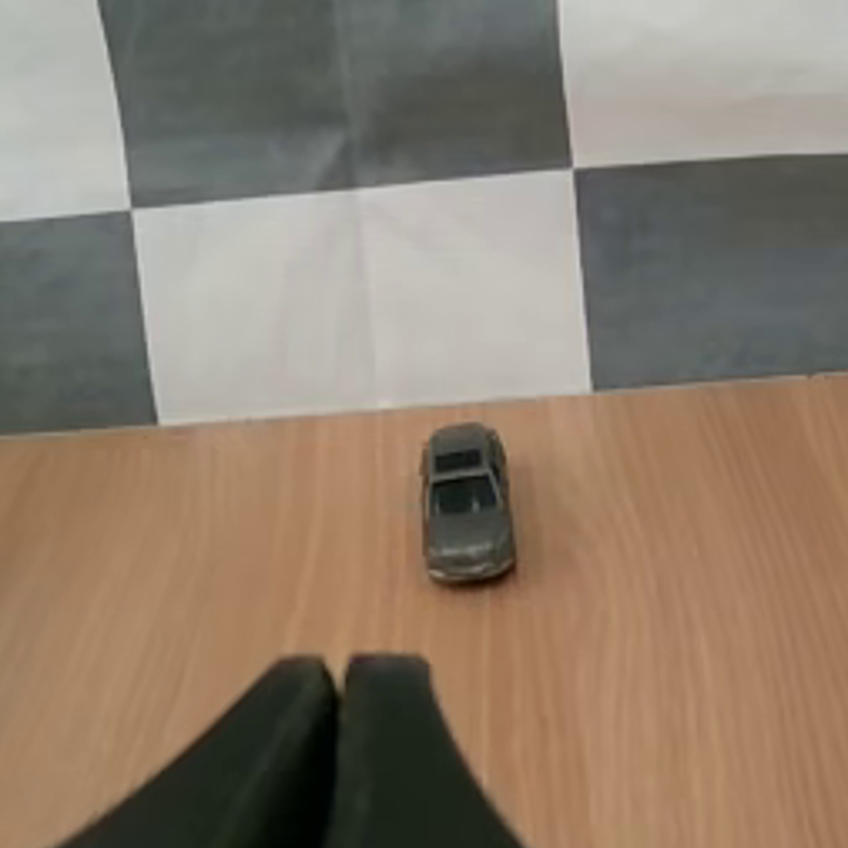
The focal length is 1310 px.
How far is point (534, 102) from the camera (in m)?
0.440
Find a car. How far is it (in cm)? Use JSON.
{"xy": [470, 544], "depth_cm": 36.5}
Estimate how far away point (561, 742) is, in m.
0.316
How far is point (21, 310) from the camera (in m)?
0.462
